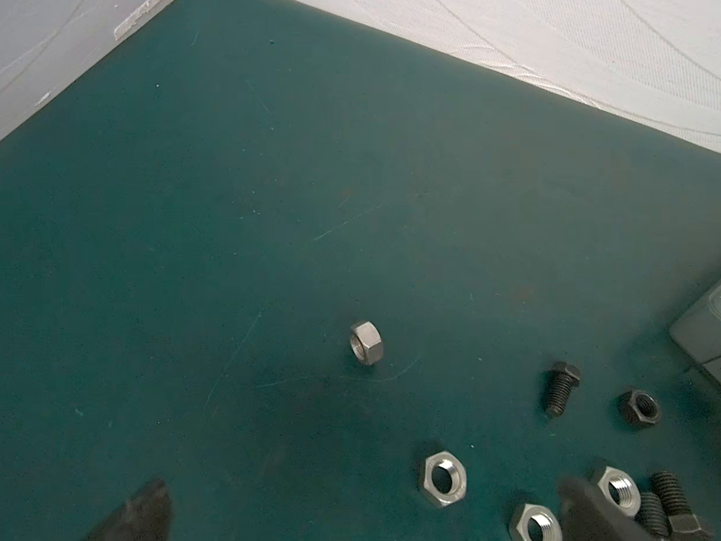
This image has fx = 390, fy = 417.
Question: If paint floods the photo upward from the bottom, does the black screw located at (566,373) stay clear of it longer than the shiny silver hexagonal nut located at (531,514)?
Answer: yes

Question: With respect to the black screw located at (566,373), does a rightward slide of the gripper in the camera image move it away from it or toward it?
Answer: toward it

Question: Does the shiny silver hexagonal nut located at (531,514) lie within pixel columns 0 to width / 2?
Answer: no

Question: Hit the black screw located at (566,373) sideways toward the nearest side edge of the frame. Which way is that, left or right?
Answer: right

